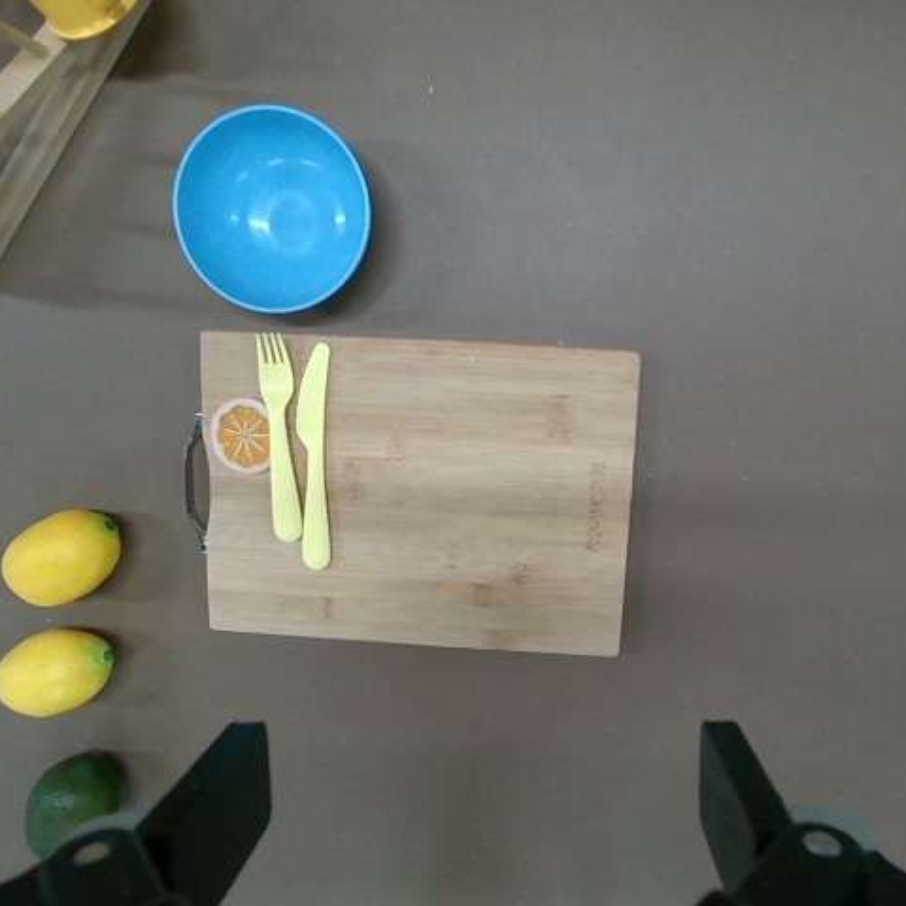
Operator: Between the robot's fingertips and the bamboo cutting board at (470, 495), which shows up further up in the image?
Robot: The bamboo cutting board at (470, 495)
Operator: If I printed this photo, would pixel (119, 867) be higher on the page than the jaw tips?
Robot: No
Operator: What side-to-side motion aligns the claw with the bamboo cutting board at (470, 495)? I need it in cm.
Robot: 3.7 centimetres left
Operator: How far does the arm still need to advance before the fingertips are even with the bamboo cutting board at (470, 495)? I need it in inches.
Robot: Around 15.3 inches
